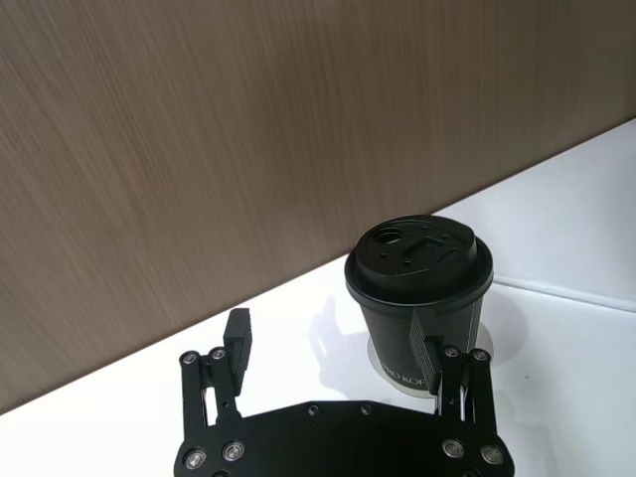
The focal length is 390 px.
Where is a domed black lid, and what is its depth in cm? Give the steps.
Position in the image: (415, 260)
Edge pixels: (347, 260), (491, 260)
Span in pixels = 491 - 347 = 144 px
Actual span ≈ 8.1 cm
Distance from the camera = focal length * actual span / span in pixels = 390 * 8.1 / 144 = 21.9 cm
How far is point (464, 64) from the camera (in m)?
0.420
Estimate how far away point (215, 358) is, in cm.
15.7
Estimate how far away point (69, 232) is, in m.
0.309
